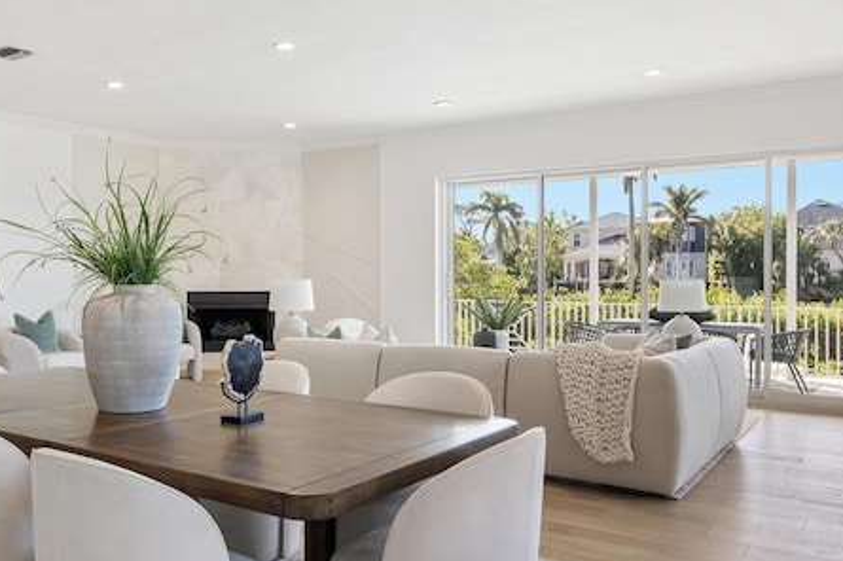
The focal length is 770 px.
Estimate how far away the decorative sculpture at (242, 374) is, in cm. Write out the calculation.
Edges: (243, 335), (242, 425)
True size ~ 26.2 cm
Size in the image = sqrt((243 - 242)**2 + (425 - 335)**2) = 90 px
Depth = focal length * true size / size in the image = 770 * 26.2 / 90 = 224.2 cm
